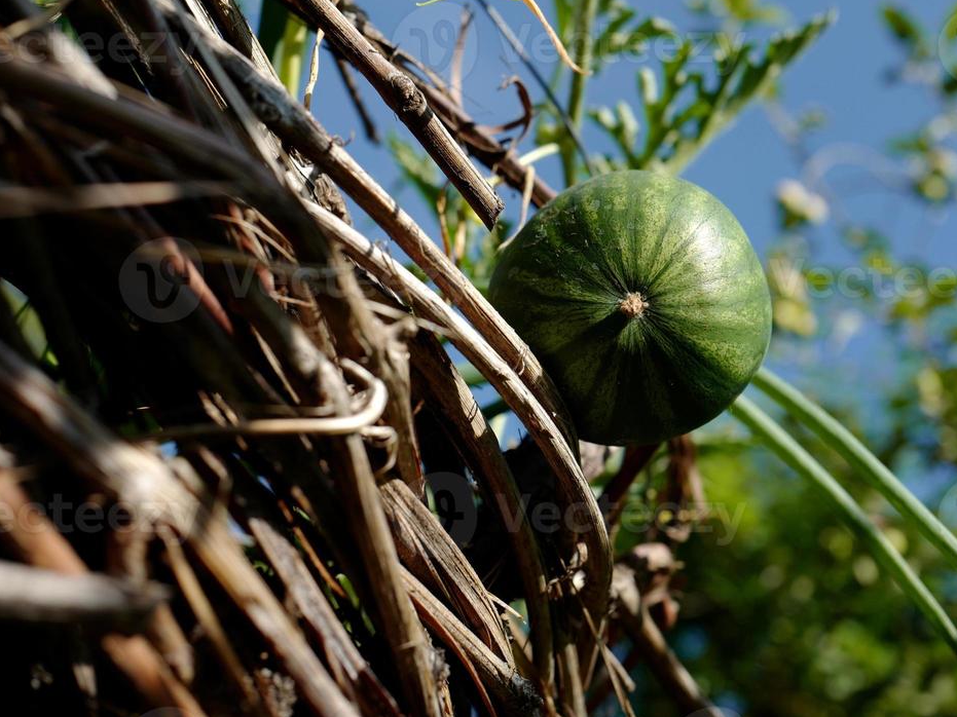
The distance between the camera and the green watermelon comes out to 475 millimetres.
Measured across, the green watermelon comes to 92 millimetres.
